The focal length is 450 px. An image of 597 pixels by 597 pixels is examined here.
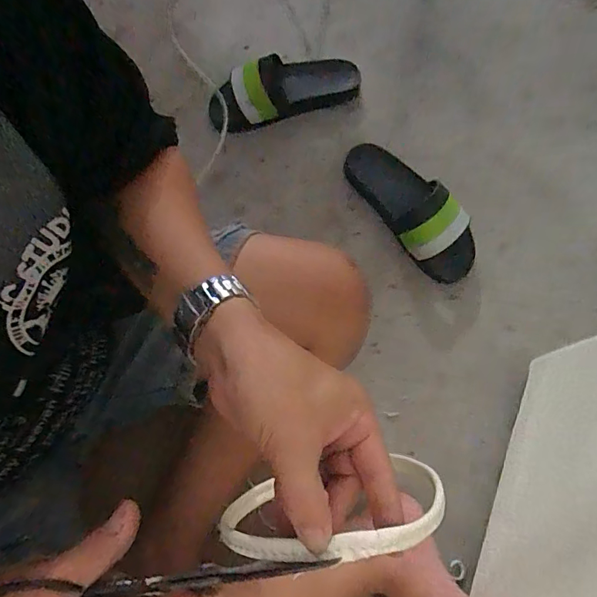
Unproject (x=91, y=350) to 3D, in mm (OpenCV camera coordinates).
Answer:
(-194, 49, 425)

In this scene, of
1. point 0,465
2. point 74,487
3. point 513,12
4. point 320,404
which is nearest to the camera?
point 320,404

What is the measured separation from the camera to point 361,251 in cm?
68.1

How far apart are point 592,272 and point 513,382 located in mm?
231

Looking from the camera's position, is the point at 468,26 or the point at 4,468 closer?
the point at 4,468

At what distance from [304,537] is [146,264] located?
20.6 centimetres

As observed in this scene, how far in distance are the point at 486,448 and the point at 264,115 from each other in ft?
1.970

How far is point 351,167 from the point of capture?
28.03 inches

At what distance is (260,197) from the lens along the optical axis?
68.9 centimetres

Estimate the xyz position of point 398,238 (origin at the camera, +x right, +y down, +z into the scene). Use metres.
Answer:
(0.150, -0.089, 0.681)

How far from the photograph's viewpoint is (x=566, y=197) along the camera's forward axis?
76.5cm

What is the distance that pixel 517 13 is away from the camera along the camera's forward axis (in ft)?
2.773

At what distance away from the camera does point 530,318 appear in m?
0.669

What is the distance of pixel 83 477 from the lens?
19.48 inches

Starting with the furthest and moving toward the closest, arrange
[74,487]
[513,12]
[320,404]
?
[513,12] → [74,487] → [320,404]

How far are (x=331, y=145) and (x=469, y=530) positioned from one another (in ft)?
1.959

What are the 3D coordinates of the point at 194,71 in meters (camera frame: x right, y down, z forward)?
(-0.170, -0.371, 0.743)

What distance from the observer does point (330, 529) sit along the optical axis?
0.828 ft

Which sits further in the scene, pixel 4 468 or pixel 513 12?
pixel 513 12

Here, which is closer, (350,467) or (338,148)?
(350,467)

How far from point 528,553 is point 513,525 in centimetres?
4.2

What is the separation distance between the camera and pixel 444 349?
64.9cm

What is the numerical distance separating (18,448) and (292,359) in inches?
10.29
